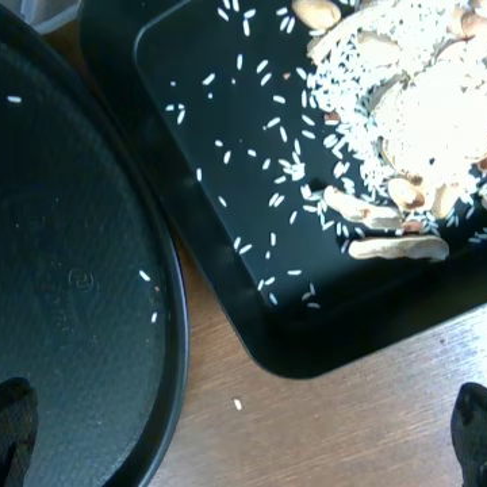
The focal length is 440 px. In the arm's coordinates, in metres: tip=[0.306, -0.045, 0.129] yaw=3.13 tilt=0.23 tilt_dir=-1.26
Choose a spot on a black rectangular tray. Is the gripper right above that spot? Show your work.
Black rectangular tray: at (157, 42)
Spot straight below the gripper: (263, 256)
Gap right in the picture: about -0.052 m
Gap up in the picture: about 0.102 m
Picture right, in the arm's axes = (cos(yaw), sin(yaw)) = (cos(3.13), sin(3.13)) = (-1.000, 0.012)
Picture up, in the arm's axes = (-sin(yaw), cos(yaw)) = (-0.012, -1.000)
Move = gap right * picture right + gap up * picture up = -0.052 * (-1.000, 0.012) + 0.102 * (-0.012, -1.000) = (0.051, -0.103) m
Goal = tip + move = (0.306, -0.045) + (0.051, -0.103) = (0.357, -0.148) m
Length of the move = sqrt(0.051^2 + (-0.103)^2) = 0.115 m
Lined up (within 0.02 m)? 0.115 >= 0.02, so no
